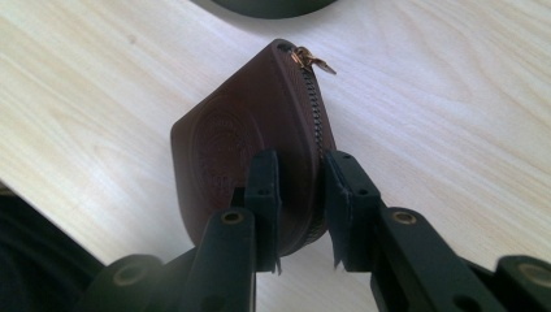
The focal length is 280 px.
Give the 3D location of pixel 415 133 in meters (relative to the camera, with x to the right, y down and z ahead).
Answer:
(0.087, -0.014, 0.175)

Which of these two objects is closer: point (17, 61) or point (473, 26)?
point (473, 26)

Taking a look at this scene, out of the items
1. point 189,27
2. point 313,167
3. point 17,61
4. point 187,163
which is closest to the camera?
point 313,167

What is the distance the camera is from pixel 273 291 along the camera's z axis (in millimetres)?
197

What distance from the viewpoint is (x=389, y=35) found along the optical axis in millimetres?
171

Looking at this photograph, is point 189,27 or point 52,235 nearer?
point 189,27

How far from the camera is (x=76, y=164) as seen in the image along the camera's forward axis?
0.209 meters

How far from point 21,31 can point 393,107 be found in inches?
10.52

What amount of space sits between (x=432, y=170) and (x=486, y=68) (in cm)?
6.8

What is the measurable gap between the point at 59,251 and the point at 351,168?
10.40 inches

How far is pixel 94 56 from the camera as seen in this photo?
199mm

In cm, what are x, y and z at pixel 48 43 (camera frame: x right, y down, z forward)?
(-16.4, -8.1, 20.3)

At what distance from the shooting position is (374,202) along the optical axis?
0.244ft

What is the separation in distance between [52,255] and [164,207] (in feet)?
0.410

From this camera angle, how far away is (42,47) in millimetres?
204

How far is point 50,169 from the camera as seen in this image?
212 mm

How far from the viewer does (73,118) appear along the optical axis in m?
0.206

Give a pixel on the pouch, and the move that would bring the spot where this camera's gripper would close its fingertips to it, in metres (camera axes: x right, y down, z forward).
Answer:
[241,122], offset (-0.025, -0.022, 0.021)
